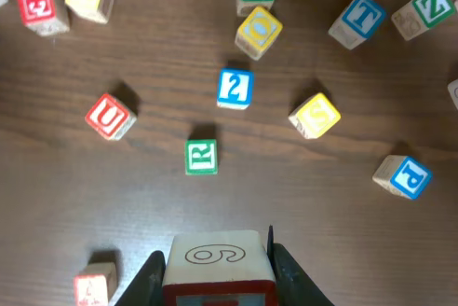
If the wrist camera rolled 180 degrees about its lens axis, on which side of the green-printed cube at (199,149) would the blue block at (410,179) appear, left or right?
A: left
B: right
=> A
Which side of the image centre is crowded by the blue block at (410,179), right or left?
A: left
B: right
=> B
